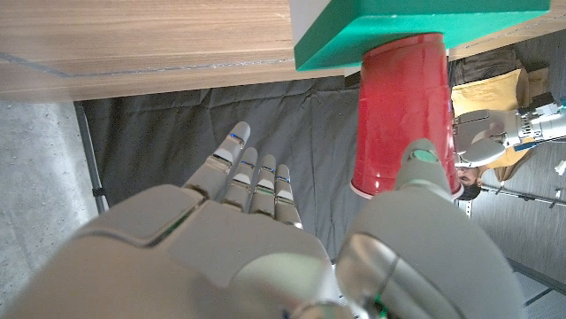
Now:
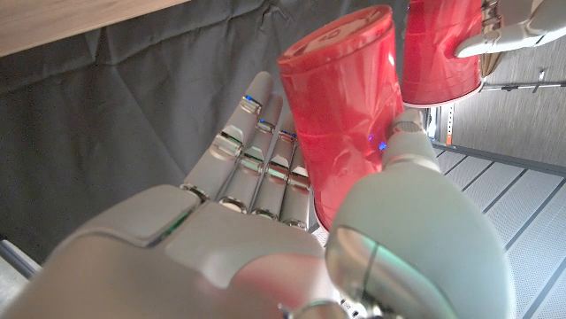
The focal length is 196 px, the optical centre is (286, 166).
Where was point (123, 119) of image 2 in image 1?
[201, 140]
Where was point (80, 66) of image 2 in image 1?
[192, 105]
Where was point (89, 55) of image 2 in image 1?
[198, 100]
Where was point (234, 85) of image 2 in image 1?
[275, 136]
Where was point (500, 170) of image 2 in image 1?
[521, 281]
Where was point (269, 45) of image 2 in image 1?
[305, 116]
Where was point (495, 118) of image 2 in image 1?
[514, 224]
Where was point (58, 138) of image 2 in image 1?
[163, 142]
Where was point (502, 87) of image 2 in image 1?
[519, 195]
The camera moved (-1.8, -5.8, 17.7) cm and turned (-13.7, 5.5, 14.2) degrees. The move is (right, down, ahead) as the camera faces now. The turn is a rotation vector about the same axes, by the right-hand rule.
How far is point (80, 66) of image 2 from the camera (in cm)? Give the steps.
Same point in image 1: (192, 105)
Lens distortion: small, but non-square pixels can throw off triangulation
Depth by eye ≈ 39.7 cm
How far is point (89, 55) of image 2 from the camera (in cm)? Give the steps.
Same point in image 1: (198, 100)
Lens distortion: small, but non-square pixels can throw off triangulation
Depth by eye ≈ 39.7 cm
